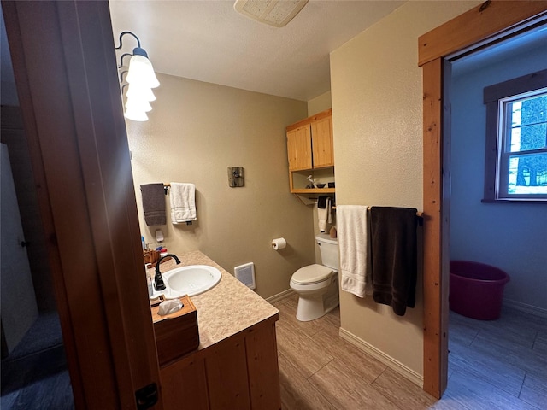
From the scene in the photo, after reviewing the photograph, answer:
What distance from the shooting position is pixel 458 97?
2.27 metres

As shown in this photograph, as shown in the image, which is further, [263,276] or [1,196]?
[263,276]

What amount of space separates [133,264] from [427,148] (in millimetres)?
1455

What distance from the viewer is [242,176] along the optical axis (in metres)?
2.29

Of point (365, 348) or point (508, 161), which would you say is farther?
point (508, 161)

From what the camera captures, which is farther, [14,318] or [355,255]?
[355,255]

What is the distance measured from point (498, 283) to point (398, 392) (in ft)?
4.43

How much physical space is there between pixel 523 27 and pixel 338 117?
936 mm

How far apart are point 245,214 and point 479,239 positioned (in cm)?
243

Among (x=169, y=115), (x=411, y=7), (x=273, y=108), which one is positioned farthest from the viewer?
(x=273, y=108)

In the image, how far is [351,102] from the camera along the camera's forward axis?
1.58 meters

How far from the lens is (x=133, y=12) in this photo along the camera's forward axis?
1.19 m

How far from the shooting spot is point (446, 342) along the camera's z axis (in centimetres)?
133

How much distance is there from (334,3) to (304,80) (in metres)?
0.91

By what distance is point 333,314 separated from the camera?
226cm

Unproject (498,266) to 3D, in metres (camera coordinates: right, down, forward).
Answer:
(2.21, 0.60, 2.16)

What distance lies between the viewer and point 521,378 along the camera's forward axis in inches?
55.4

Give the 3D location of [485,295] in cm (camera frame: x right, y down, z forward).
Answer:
(188, 80, 194)

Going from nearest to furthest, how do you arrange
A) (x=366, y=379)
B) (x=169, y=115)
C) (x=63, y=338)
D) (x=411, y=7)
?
(x=63, y=338), (x=411, y=7), (x=366, y=379), (x=169, y=115)

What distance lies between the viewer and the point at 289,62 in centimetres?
179

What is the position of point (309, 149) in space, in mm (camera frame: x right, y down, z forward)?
(377, -572, 2275)

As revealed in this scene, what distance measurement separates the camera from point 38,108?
0.35 m

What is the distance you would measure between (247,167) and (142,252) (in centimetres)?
193
